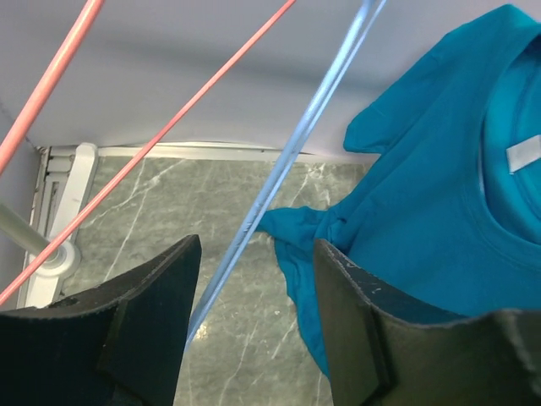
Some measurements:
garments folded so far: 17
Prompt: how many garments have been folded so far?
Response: 17 garments

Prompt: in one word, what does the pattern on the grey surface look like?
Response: marble

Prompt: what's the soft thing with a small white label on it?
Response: it's a teal piece of clothing that looks like a shirt.

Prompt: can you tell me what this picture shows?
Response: a dark two-fingered gripper is over a marble-look surface, with a teal garment on the right and pink and blue rods or tubes crossing the view.

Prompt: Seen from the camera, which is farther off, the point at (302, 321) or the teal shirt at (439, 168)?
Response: point at (302, 321)

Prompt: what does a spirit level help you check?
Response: it helps you check whether a surface is perfectly horizontal or vertical.

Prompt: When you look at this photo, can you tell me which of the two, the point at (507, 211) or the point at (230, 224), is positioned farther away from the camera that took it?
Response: point at (230, 224)

